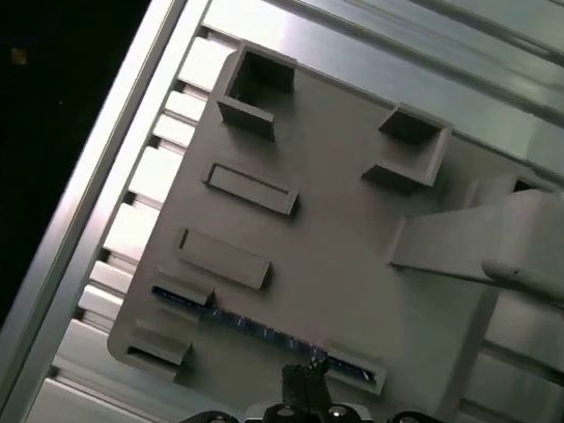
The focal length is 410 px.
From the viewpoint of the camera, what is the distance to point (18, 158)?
104.6cm

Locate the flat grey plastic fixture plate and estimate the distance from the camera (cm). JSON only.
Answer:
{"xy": [340, 262], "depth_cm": 25.6}

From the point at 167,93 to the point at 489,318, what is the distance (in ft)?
0.827

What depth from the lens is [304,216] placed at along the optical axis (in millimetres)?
257

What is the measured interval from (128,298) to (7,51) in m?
1.141

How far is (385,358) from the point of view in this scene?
25.4 centimetres

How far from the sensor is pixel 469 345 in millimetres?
257

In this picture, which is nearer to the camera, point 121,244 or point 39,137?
point 121,244

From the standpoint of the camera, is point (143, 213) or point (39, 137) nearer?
point (143, 213)

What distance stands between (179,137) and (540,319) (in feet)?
0.861

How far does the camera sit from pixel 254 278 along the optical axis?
0.796 feet

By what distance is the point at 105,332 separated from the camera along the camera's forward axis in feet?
0.834

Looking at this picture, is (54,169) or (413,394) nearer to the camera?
(413,394)

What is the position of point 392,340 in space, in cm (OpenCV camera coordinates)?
(6.8, 8.0, 25.4)

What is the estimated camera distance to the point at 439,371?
255 millimetres

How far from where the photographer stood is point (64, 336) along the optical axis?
25.2 centimetres

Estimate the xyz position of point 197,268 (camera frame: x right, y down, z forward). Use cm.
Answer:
(-5.2, 3.5, 25.1)

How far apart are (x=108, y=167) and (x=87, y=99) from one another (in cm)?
92.3
